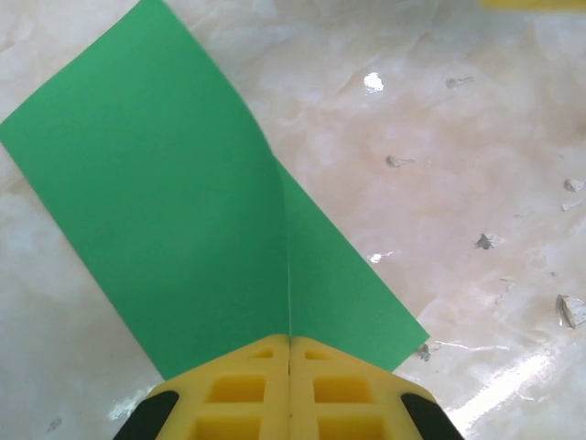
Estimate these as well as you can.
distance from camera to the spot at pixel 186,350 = 5.8 inches
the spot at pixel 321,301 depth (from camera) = 5.9 inches
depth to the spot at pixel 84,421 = 5.5 inches
